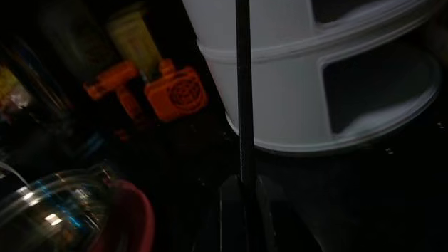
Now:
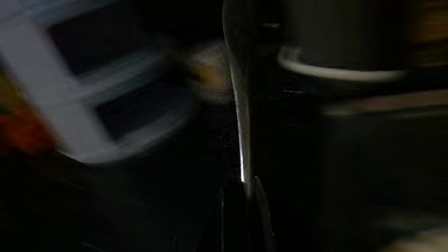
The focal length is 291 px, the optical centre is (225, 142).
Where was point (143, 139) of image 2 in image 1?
[373, 127]
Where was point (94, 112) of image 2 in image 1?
[320, 82]
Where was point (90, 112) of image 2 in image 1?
[315, 81]
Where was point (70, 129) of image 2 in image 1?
[266, 106]
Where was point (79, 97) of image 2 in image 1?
[305, 56]
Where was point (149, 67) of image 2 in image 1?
[422, 6]
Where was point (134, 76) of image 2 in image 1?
[399, 21]
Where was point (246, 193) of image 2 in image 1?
on the gripper
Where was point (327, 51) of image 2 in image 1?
out of view
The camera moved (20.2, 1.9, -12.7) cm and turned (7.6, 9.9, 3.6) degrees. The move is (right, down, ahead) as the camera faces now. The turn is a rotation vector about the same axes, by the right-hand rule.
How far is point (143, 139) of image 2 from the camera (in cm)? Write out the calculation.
Same point in image 1: (373, 127)
Lens distortion: small
Without the rotation = (373, 127) rotated by (-7.6, -9.9, -3.6) degrees = (314, 158)
Disparity in x = 314 - 143 = 171 px
Pixels from centre = 314 - 225 = 89 px
Depth = (focal length * move right - pixels from centre * move ahead) / disparity = (291 * 20.2 - 89 * (-12.7)) / 171 = (5878.2 - (-1130.3)) / 171 = 7008.5 / 171 = 41.0 cm
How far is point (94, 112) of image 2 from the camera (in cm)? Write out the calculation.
Same point in image 1: (320, 82)
Lens distortion: small
Without the rotation = (320, 82) rotated by (-7.6, -9.9, -3.6) degrees = (263, 119)
Disparity in x = 263 - 94 = 169 px
Pixels from centre = 263 - 225 = 38 px
Depth = (focal length * move right - pixels from centre * move ahead) / disparity = (291 * 20.2 - 38 * (-12.7)) / 169 = (5878.2 - (-482.6)) / 169 = 6360.8 / 169 = 37.6 cm
